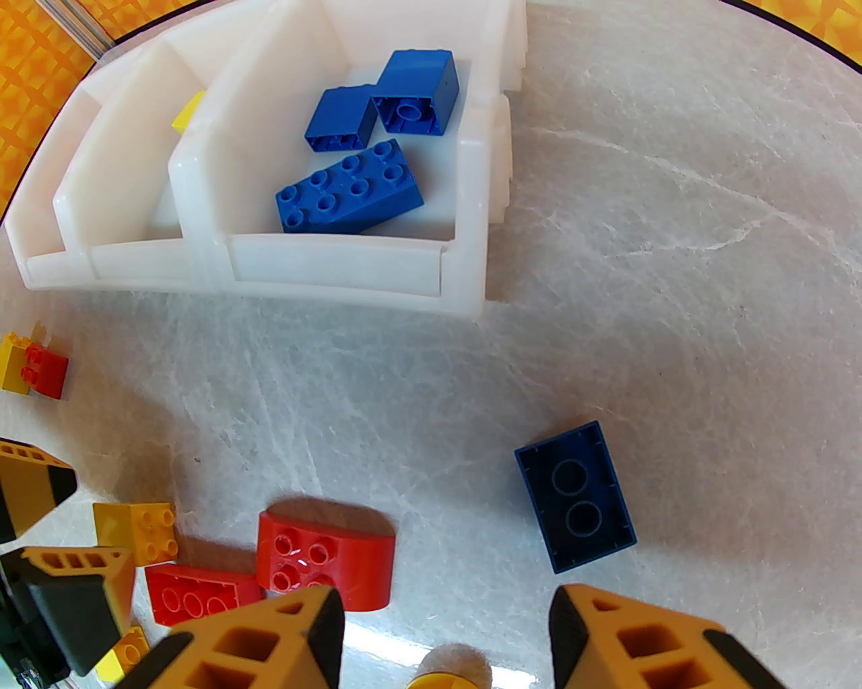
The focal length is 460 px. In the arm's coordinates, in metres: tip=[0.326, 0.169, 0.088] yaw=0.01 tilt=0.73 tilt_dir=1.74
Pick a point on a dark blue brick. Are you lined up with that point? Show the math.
Dark blue brick: at (576, 498)
Going straight down, the gripper lands at: (473, 542)
Error right in the image: about 0.038 m
Error up in the image: about 0.018 m
Image right, in the arm's axes = (cos(yaw), sin(yaw)) = (cos(0.01), sin(0.01)) = (1.000, 0.010)
Image up, in the arm's axes = (-sin(yaw), cos(yaw)) = (-0.010, 1.000)
Move = error right * image right + error up * image up = 0.038 * (1.000, 0.010) + 0.018 * (-0.010, 1.000) = (0.038, 0.018) m
Goal = tip + move = (0.326, 0.169) + (0.038, 0.018) = (0.364, 0.187) m
Distance to move = sqrt(0.038^2 + 0.018^2) = 0.042 m
Lined up (within 0.02 m)? 0.042 >= 0.02, so no
